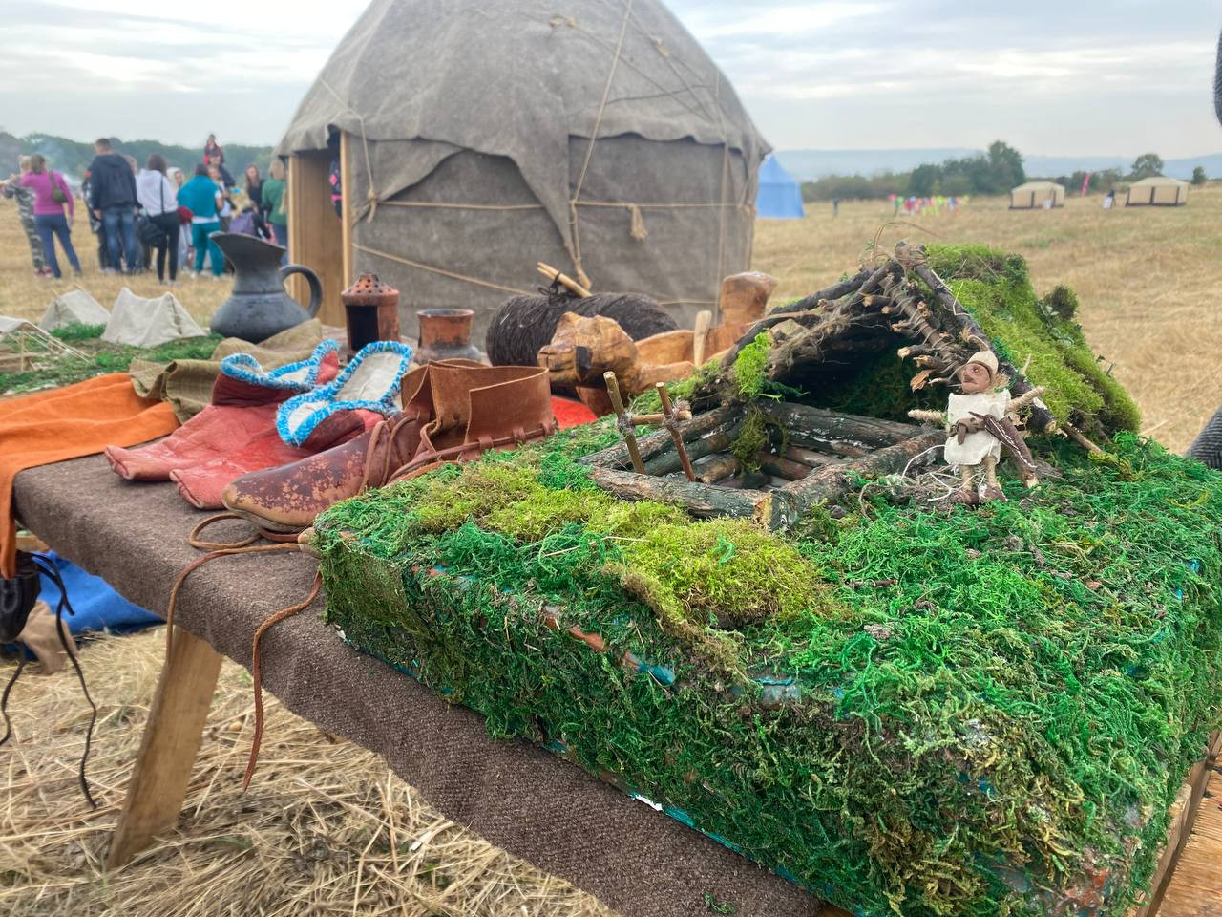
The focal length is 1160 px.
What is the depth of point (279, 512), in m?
1.033
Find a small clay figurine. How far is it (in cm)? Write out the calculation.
Location: (982, 429)
Endpoints: (979, 351), (986, 499)
Size in pixels = sqrt((986 - 979)**2 + (499 - 351)**2) = 148 px
True size ~ 10.9 cm
Distance = focal length * true size / size in pixels = 1160 * 10.9 / 148 = 85.4 cm
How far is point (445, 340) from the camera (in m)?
1.563
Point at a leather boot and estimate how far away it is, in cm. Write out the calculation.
Location: (404, 441)
Endpoints: (235, 512), (545, 380)
Size in pixels = sqrt((545 - 235)**2 + (512 - 380)**2) = 337 px
True size ~ 30.9 cm
Distance = focal length * true size / size in pixels = 1160 * 30.9 / 337 = 106.4 cm
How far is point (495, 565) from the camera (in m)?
0.792
